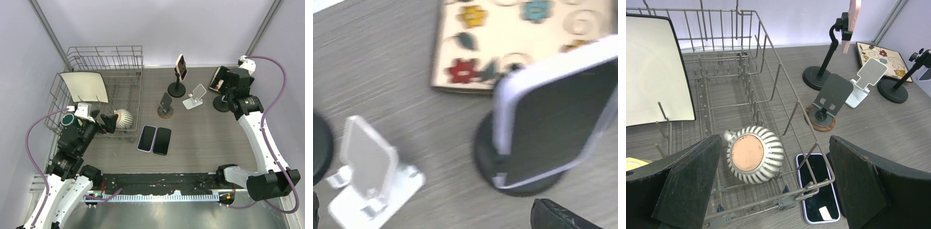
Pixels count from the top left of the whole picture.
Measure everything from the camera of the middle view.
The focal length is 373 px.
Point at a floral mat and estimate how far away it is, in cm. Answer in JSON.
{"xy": [528, 15], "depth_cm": 45.9}
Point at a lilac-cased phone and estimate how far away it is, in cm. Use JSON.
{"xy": [561, 110], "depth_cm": 21.3}
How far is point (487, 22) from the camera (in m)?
0.47
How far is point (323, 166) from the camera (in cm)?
45.7
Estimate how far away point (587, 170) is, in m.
0.41
